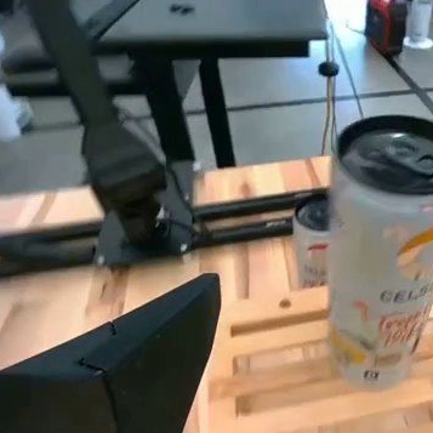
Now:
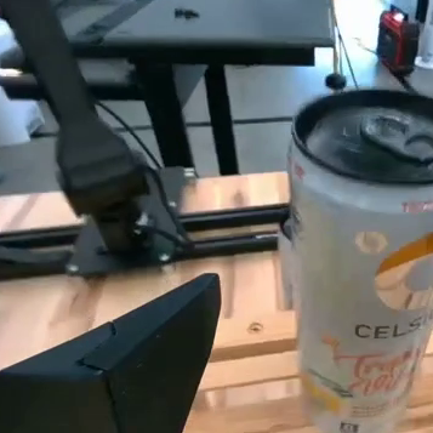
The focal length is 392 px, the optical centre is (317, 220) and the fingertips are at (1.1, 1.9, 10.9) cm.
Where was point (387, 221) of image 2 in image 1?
[405, 219]
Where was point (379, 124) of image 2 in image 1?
[396, 147]
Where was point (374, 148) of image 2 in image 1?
[395, 166]
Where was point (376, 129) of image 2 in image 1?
[395, 151]
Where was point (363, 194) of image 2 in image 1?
[388, 201]
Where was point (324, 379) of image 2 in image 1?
[354, 335]
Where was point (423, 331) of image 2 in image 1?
[429, 296]
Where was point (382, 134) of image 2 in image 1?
[400, 155]
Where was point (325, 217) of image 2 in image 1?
[361, 217]
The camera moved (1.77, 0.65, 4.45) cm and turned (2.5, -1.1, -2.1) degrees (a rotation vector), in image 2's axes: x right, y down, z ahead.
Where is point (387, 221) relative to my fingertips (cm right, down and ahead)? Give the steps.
Match in image 1: (405, 219)
Lens distortion: small
Corrected for the turn = (405, 219) rotated by (-2.5, 1.1, 2.1) degrees = (413, 240)
Parallax in x = 413 − 387 = 26 px
Pixels from centre = 413 − 317 = 96 px
Depth = (focal length × move right − pixels from centre × move ahead) ÷ parallax = (392 × 1.77 − 96 × 4.45) ÷ 26 = (693.84 − 427.2) ÷ 26 = 266.64 ÷ 26 = 10.3 cm
Right of the camera = (x − centre x) × depth ÷ focal length = (387 − 317) × 10.3 ÷ 392 = 1.8 cm
Down from the camera = (y − centre y) × depth ÷ focal length = (221 − 220) × 10.3 ÷ 392 = 0.0 cm
Offset = (right, down, depth) − fingertips = (1.8, 0.0, 10.3) − (1.1, 1.9, 10.9) = (0.7, -1.9, -0.6) cm
Between the fingers? no
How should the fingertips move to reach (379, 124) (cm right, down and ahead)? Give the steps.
Match in image 1: (396, 147)
Lens distortion: small
Corrected for the turn = (396, 147) rotated by (-2.5, 1.1, 2.1) degrees = (406, 167)
Parallax in y = 167 − 124 = 43 px
Pixels from centre = 167 − 220 = -53 px
Depth = (focal length × move down − pixels from centre × move ahead) ÷ parallax = (392 × 0.65 − (-53) × 4.45) ÷ 43 = (254.8 − (-235.85)) ÷ 43 = 490.65 ÷ 43 = 11.4 cm
Right of the camera = (x − centre x) × depth ÷ focal length = (379 − 317) × 11.4 ÷ 392 = 1.8 cm
Down from the camera = (y − centre y) × depth ÷ focal length = (124 − 220) × 11.4 ÷ 392 = -2.8 cm
Offset = (right, down, depth) − fingertips = (1.8, -2.8, 11.4) − (1.1, 1.9, 10.9) = (0.7, -4.7, 0.5) cm
Between the fingers? no
